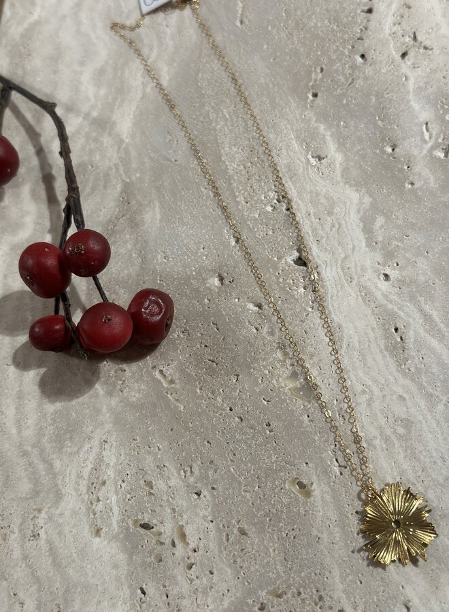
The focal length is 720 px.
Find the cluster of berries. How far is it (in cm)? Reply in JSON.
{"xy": [101, 315], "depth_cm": 21.6}
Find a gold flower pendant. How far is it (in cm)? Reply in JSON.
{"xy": [396, 525], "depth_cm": 21.7}
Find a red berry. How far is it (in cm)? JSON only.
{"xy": [44, 270], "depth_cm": 21.7}
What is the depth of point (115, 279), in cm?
25.4
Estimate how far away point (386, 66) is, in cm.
27.0
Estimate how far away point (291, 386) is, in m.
0.236
